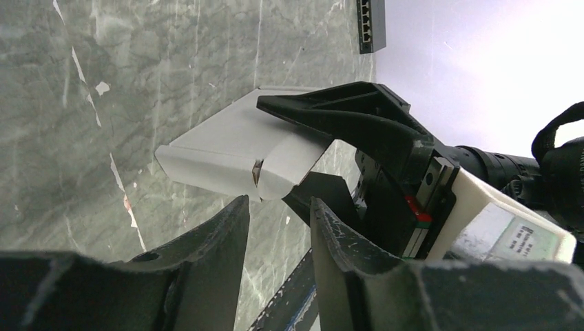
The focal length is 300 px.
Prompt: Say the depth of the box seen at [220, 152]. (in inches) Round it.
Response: 7 inches

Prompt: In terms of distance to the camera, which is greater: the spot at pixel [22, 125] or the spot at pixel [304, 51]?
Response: the spot at pixel [304, 51]

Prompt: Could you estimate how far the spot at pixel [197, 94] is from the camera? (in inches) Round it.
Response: 9 inches

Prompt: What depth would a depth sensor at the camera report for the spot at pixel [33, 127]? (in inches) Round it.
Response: 6 inches

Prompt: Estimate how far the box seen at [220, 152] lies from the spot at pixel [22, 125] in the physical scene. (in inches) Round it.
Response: 4 inches

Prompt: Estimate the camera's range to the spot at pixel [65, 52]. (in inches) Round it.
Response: 6 inches

